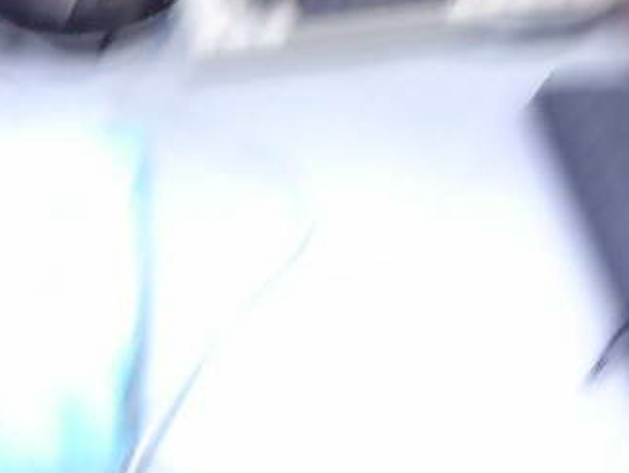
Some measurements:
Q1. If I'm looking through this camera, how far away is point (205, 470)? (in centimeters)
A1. 39.2 centimeters.

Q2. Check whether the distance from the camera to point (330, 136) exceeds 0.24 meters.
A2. Yes.

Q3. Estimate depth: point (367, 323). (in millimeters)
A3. 447 millimeters.

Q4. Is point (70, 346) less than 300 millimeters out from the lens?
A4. No.

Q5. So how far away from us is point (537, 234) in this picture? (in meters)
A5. 0.489 meters.

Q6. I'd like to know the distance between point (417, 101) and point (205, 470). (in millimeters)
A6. 296 millimeters.

